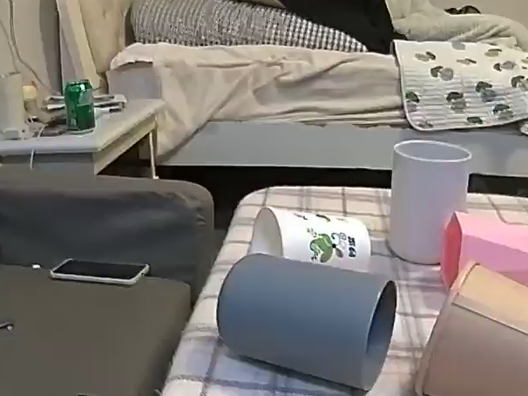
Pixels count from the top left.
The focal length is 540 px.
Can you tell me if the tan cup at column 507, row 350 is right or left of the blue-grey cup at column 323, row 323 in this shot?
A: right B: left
A
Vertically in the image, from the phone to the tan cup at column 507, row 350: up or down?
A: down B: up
A
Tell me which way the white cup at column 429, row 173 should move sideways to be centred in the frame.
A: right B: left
B
